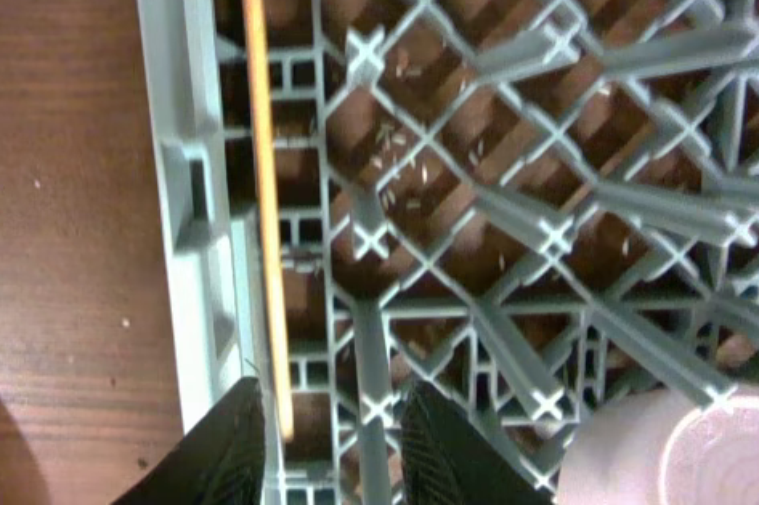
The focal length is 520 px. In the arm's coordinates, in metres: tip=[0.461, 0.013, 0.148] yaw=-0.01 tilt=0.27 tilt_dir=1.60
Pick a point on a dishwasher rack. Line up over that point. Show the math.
Dishwasher rack: at (185, 169)
Going straight down, the gripper lands at: (337, 241)
Offset right in the image ~ -0.043 m
Offset up in the image ~ 0.038 m
Image right, in the arm's axes = (cos(yaw), sin(yaw)) = (cos(-0.01), sin(-0.01)) = (1.000, -0.010)
Image up, in the arm's axes = (-sin(yaw), cos(yaw)) = (0.010, 1.000)
Move = offset right * image right + offset up * image up = -0.043 * (1.000, -0.010) + 0.038 * (0.010, 1.000) = (-0.043, 0.038) m
Goal = tip + move = (0.461, 0.013) + (-0.043, 0.038) = (0.418, 0.051) m
Length of the move = sqrt((-0.043)**2 + 0.038**2) = 0.057 m
Already lined up (within 0.02 m)? 0.057 >= 0.02, so no
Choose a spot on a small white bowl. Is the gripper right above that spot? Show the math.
Small white bowl: at (738, 441)
Going straight down, the gripper lands at: (337, 241)
Offset right in the image ~ 0.144 m
Offset up in the image ~ -0.059 m
Image right, in the arm's axes = (cos(yaw), sin(yaw)) = (cos(-0.01), sin(-0.01)) = (1.000, -0.010)
Image up, in the arm's axes = (-sin(yaw), cos(yaw)) = (0.010, 1.000)
Move = offset right * image right + offset up * image up = 0.144 * (1.000, -0.010) + (-0.059) * (0.010, 1.000) = (0.143, -0.060) m
Goal = tip + move = (0.461, 0.013) + (0.143, -0.060) = (0.604, -0.047) m
Length of the move = sqrt(0.143**2 + (-0.060)**2) = 0.155 m
Lined up (within 0.02 m)? 0.155 >= 0.02, so no
